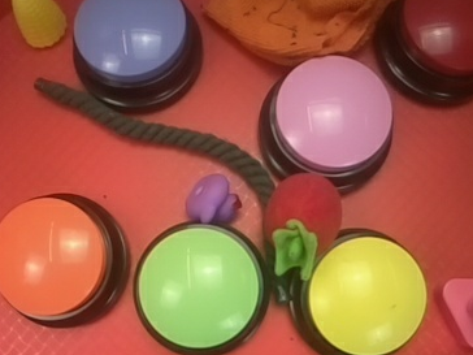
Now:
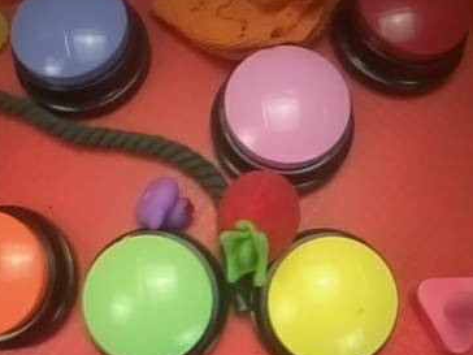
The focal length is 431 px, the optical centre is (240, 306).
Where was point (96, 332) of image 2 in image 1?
[149, 314]
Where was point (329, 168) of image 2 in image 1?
[368, 172]
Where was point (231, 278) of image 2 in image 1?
[278, 272]
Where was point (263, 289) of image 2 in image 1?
[305, 282]
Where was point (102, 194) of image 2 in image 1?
[154, 186]
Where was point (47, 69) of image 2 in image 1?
[106, 65]
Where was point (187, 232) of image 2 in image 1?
[233, 225]
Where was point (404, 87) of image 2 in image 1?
[440, 98]
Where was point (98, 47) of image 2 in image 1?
[153, 46]
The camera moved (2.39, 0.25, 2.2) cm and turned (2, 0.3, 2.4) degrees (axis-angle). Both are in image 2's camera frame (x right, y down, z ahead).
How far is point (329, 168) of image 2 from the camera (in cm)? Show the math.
In image 1: (368, 172)
Lens distortion: small
Without the rotation = (368, 172) rotated by (-2, -0.3, -2.4) degrees = (359, 183)
Disparity in x = 359 - 329 = 30 px
Pixels from centre = 359 - 240 = 119 px
Depth = (focal length · move right - pixels from centre · move ahead) / disparity = (431 · 2.39 - 119 · 2.2) / 30 = (1030.09 - 261.8) / 30 = 768.29 / 30 = 25.6 cm
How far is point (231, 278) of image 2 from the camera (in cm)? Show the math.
In image 1: (278, 272)
Lens distortion: small
Without the rotation = (278, 272) rotated by (-2, -0.3, -2.4) degrees = (275, 286)
Disparity in x = 275 - 231 = 44 px
Pixels from centre = 275 - 240 = 35 px
Depth = (focal length · move right - pixels from centre · move ahead) / disparity = (431 · 2.39 - 35 · 2.2) / 44 = (1030.09 - 77) / 44 = 953.09 / 44 = 21.7 cm
